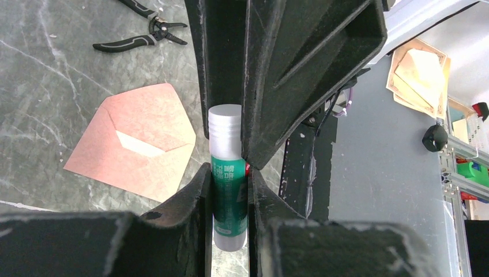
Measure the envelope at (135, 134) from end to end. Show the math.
Physical size ≈ 17.6 cm
Opposite edges: (118, 187), (153, 85)
Size in pixels = √((153 − 118)² + (187 − 85)²) = 108 px
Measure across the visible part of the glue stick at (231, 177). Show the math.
Physical size ≈ 1.6 cm
Opposite edges: (213, 178), (246, 177)
Size in pixels = √((246 − 213)² + (178 − 177)²) = 33 px
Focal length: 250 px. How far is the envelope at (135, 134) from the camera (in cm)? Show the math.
Distance from the camera = focal length × physical size ÷ size in pixels = 250 × 17.6 ÷ 108 = 40.7 cm
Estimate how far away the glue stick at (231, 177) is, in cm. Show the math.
Distance from the camera = focal length × physical size ÷ size in pixels = 250 × 1.6 ÷ 33 = 12.1 cm
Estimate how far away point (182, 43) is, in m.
0.487
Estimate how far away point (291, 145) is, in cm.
52.7
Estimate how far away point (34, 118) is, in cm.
36.2
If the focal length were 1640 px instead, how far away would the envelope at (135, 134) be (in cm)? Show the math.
Distance from the camera = focal length × physical size ÷ size in pixels = 1640 × 17.6 ÷ 108 = 267.3 cm
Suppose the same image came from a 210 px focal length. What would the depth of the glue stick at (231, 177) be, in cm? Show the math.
Distance from the camera = focal length × physical size ÷ size in pixels = 210 × 1.6 ÷ 33 = 10.2 cm
